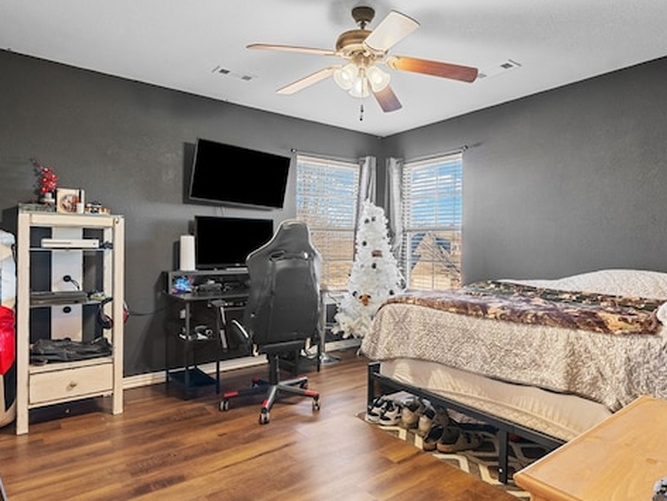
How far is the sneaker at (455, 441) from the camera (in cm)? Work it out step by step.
Edges: (436, 442), (481, 442)
Physical size parallel to the image plane ≈ 26.6 cm
Size in pixels = 481 - 436 = 45 px
Focal length ≈ 450 px
Depth = focal length × physical size / size in pixels = 450 × 26.6 / 45 = 266.0 cm
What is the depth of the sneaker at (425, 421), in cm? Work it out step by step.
Edges: (430, 405), (423, 438)
Physical size parallel to the image plane ≈ 21.1 cm
Size in pixels = √((430 - 423)² + (438 - 405)²) = 34 px
Depth = focal length × physical size / size in pixels = 450 × 21.1 / 34 = 279.3 cm
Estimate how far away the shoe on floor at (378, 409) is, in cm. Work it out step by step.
Edges: (388, 397), (366, 419)
Physical size parallel to the image plane ≈ 21.7 cm
Size in pixels = √((388 - 366)² + (419 - 397)²) = 31 px
Depth = focal length × physical size / size in pixels = 450 × 21.7 / 31 = 315.0 cm
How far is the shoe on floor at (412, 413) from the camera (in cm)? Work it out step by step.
Edges: (418, 398), (404, 428)
Physical size parallel to the image plane ≈ 21.4 cm
Size in pixels = √((418 - 404)² + (428 - 398)²) = 33 px
Depth = focal length × physical size / size in pixels = 450 × 21.4 / 33 = 291.8 cm
